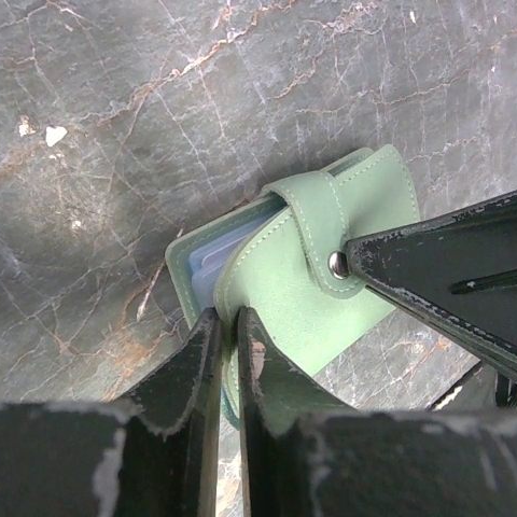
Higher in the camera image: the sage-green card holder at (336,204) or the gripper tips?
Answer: the sage-green card holder at (336,204)
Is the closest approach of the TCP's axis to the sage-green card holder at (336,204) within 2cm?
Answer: nope
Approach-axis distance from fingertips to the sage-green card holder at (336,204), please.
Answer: 38mm
